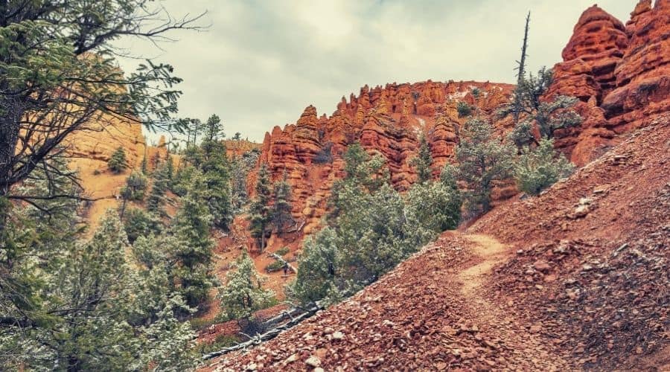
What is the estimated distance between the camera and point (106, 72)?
17.7ft

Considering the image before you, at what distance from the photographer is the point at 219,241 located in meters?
42.0

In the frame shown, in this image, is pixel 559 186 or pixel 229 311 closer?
pixel 559 186

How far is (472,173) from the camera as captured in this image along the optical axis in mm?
22375

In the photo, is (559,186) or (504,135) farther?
(504,135)

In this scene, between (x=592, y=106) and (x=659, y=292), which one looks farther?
(x=592, y=106)

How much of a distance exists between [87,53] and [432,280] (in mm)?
8744

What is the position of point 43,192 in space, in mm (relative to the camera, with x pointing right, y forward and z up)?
(-12927, 15531, -281)

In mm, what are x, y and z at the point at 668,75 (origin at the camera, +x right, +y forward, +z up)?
(19844, 20812, 6570)

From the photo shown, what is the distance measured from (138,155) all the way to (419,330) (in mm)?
87398

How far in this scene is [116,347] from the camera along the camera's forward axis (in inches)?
360

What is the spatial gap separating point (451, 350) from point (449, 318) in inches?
45.8

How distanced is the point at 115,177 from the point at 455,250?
235 feet

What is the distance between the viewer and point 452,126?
148 feet

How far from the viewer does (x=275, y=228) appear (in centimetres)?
4159

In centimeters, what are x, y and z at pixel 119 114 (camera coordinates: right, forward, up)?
(-327, 532, 109)

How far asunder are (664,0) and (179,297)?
111 feet

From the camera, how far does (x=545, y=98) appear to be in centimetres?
2900

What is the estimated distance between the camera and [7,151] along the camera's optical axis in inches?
203

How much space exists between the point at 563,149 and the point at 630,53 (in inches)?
348

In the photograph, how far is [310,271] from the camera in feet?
57.4

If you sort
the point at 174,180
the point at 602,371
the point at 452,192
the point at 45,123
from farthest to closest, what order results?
the point at 174,180 → the point at 452,192 → the point at 45,123 → the point at 602,371

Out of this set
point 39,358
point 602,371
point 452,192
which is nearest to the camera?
point 602,371
